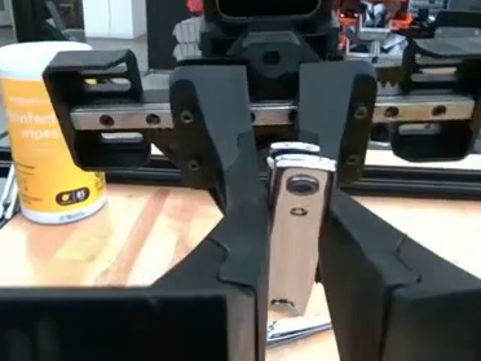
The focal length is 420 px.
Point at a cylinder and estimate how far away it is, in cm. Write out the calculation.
Position in the image: (61, 190)
Endpoints: (41, 42), (62, 223)
Size in pixels = sqrt((62 - 41)^2 + (223 - 42)^2) = 182 px
True size: about 22.0 cm
Distance from the camera = focal length * true size / size in pixels = 420 * 22.0 / 182 = 50.8 cm
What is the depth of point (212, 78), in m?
0.158
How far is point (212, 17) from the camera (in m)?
0.177
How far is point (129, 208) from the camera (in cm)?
56.1
